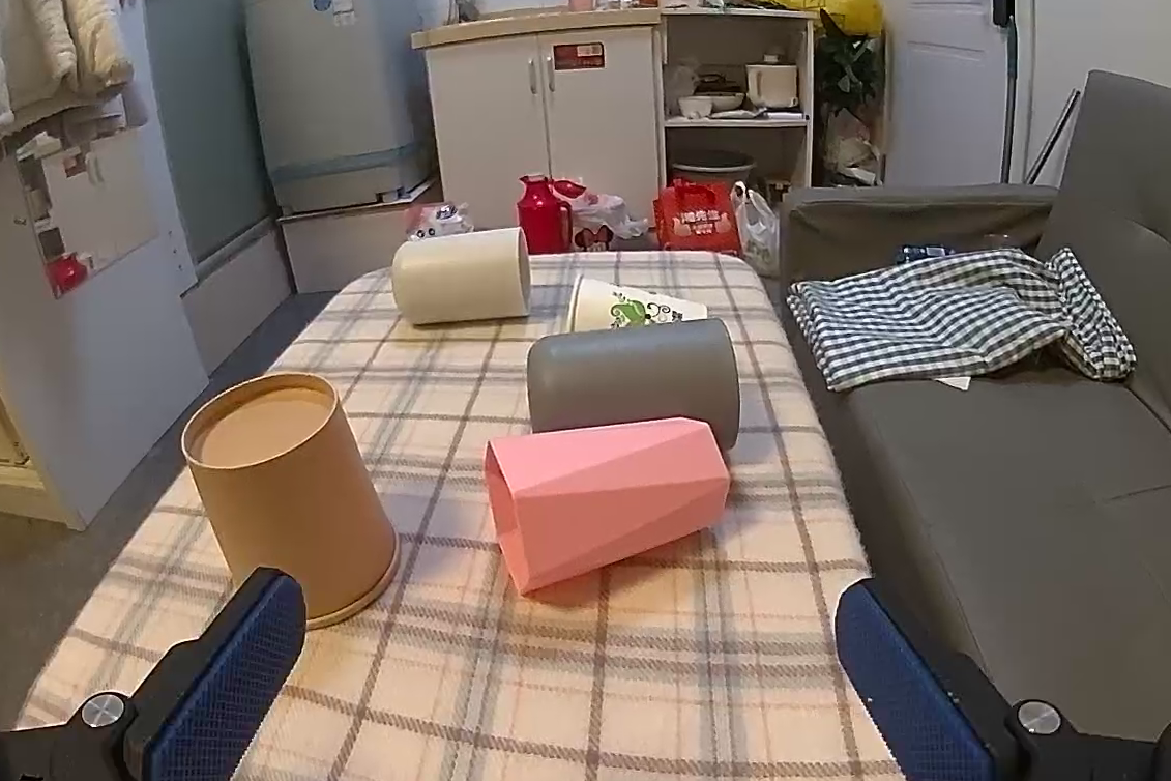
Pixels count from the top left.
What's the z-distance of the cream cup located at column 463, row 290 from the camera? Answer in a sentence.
The estimated depth of the cream cup located at column 463, row 290 from the camera is 0.473 m.
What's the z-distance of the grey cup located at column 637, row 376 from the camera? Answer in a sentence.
The estimated depth of the grey cup located at column 637, row 376 from the camera is 0.304 m.
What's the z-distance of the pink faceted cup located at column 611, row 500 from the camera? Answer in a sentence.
The estimated depth of the pink faceted cup located at column 611, row 500 from the camera is 0.247 m.
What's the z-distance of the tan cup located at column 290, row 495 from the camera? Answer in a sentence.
The estimated depth of the tan cup located at column 290, row 495 from the camera is 0.227 m.
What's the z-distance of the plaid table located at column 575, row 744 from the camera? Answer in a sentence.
The estimated depth of the plaid table located at column 575, row 744 from the camera is 0.203 m.
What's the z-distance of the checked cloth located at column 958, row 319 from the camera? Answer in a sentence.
The estimated depth of the checked cloth located at column 958, row 319 from the camera is 0.777 m.
